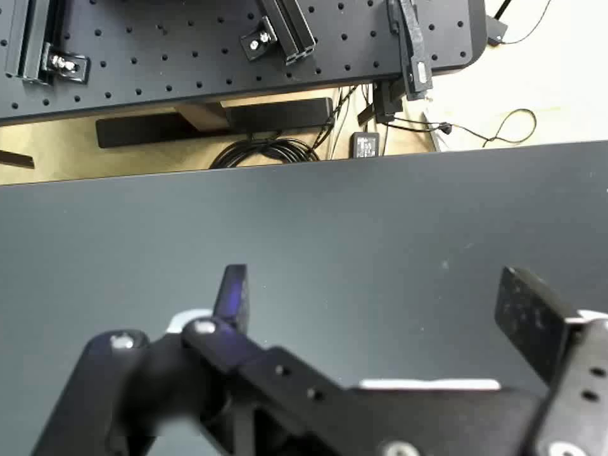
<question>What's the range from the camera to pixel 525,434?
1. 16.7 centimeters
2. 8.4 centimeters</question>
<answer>2</answer>
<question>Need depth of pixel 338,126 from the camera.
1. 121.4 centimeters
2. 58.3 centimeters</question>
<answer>1</answer>
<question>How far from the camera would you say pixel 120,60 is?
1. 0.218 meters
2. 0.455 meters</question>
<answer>2</answer>
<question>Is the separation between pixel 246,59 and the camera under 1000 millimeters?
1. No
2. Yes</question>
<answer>2</answer>
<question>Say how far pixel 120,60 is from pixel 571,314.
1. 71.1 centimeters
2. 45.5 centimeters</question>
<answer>2</answer>
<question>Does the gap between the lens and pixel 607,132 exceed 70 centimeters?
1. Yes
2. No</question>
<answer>1</answer>
